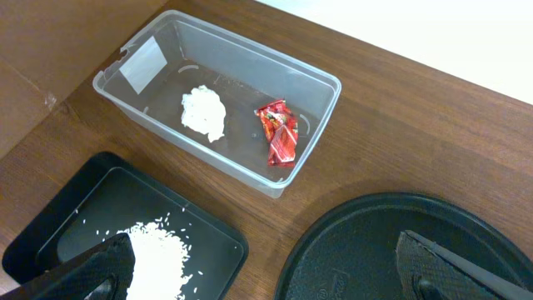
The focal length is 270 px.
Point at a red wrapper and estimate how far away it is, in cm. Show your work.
Pixel: (275, 113)
Opposite edges: (267, 137), (297, 130)
Size in the image = √((297 - 267)² + (137 - 130)²) = 31 px
Physical size ≈ 5.0 cm
Distance = focal length × physical size / size in the image = 270 × 5.0 / 31 = 43.5 cm
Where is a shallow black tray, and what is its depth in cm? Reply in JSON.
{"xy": [112, 196], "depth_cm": 40.2}
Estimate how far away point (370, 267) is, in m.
0.362
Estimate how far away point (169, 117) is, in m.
0.464
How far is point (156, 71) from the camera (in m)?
0.471
